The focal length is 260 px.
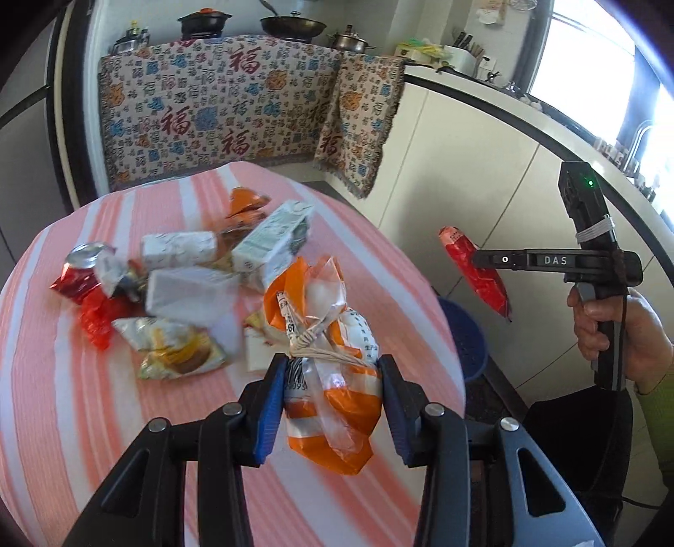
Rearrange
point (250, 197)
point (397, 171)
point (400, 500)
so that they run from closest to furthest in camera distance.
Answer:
point (400, 500), point (250, 197), point (397, 171)

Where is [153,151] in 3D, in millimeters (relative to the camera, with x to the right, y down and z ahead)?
(-671, -520, 686)

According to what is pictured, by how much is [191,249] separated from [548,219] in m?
0.749

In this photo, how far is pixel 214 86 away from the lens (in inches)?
24.82

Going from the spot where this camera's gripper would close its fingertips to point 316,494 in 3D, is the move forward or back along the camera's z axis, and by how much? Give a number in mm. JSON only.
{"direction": "forward", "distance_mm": 25}

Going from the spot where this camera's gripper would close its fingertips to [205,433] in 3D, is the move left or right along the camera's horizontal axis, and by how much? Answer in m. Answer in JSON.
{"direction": "left", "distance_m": 0.038}

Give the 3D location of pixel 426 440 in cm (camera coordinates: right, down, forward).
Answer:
(2.9, 4.6, 6.5)

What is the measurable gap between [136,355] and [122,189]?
0.943 m

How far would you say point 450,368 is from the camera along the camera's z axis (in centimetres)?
26.2

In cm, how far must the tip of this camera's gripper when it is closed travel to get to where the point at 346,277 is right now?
19.1

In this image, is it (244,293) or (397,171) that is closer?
(244,293)

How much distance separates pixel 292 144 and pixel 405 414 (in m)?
1.183

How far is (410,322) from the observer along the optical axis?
29.0cm

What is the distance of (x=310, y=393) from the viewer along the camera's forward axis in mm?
95

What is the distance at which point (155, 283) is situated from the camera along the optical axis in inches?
6.90

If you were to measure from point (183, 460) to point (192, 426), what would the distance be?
14 mm

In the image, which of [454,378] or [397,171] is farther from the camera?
[397,171]

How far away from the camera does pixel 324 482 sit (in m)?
0.163

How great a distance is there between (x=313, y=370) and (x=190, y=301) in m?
0.140

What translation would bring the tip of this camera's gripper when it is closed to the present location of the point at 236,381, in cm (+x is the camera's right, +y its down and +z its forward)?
(-8.4, 4.6, 7.4)

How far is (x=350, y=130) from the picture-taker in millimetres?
912

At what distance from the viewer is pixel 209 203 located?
364 millimetres

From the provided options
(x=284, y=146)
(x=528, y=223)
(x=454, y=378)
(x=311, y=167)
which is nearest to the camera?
(x=454, y=378)

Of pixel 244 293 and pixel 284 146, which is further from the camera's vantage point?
pixel 284 146

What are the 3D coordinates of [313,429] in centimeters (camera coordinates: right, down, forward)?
(-0.7, 5.3, 8.8)

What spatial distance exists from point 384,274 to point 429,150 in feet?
2.082

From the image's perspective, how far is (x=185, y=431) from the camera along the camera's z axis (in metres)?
0.067
